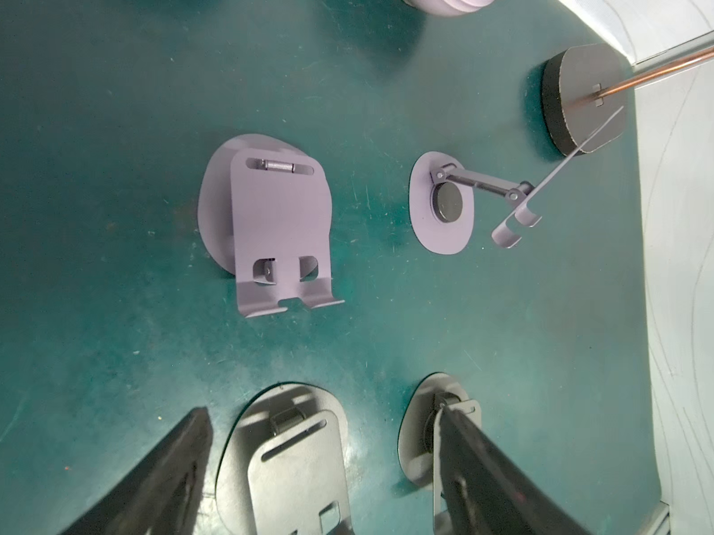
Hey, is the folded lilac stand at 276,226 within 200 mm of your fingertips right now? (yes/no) yes
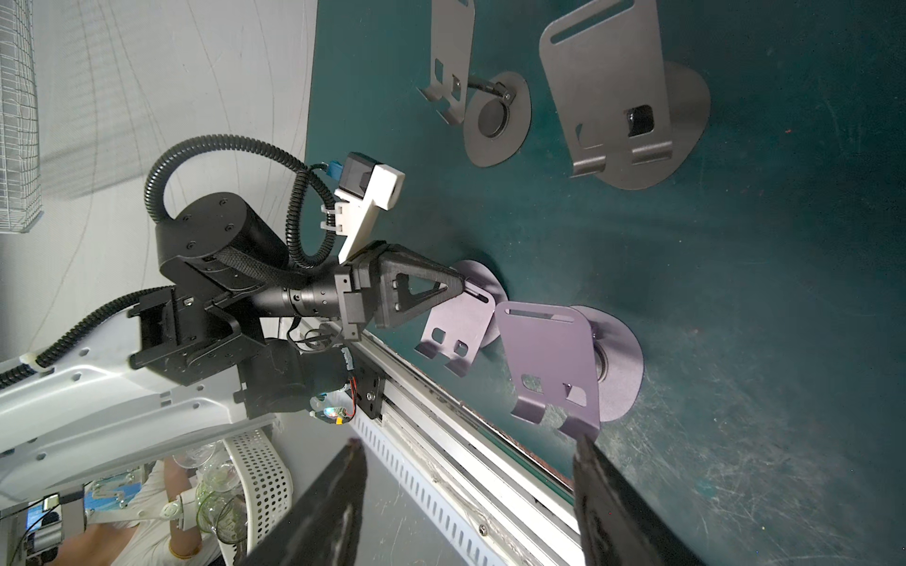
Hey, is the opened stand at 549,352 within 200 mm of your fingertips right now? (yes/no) yes
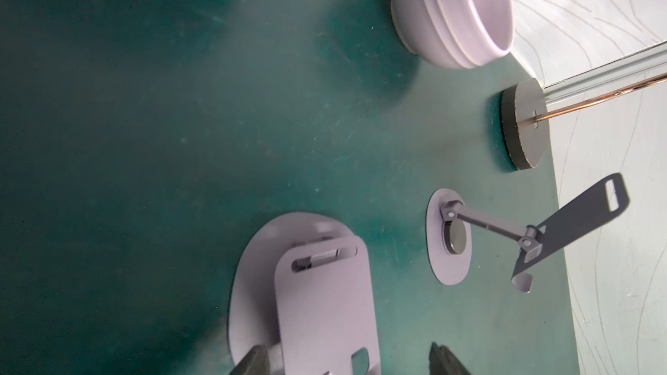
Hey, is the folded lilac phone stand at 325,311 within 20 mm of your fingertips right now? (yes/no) no
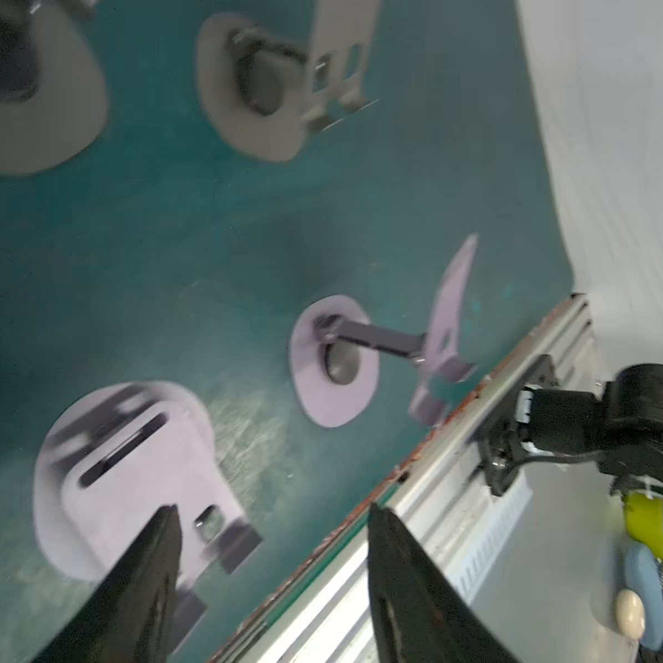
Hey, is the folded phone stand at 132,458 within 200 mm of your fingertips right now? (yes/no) yes
